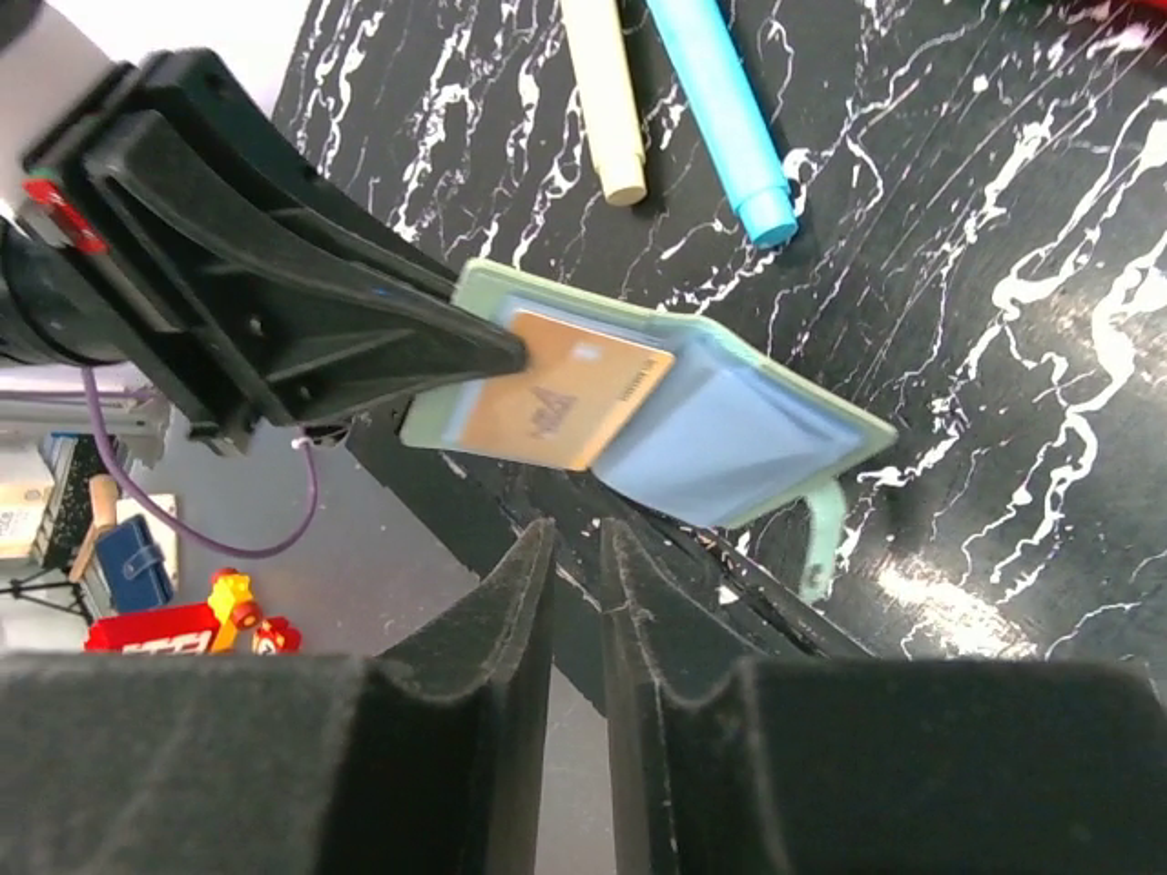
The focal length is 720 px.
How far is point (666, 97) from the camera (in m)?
0.43
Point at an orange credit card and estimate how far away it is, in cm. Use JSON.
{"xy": [553, 414], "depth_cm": 26.0}
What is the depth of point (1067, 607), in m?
0.30
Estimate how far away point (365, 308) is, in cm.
21.2
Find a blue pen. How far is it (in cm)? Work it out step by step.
Pixel: (695, 35)
Edge pixels: (699, 128), (756, 104)
Size in the image = √((756 - 699)² + (128 - 104)²) = 62 px
Actual size ≈ 3.2 cm
Distance from the camera = focal length · actual size / size in the image = 720 · 3.2 / 62 = 37.2 cm
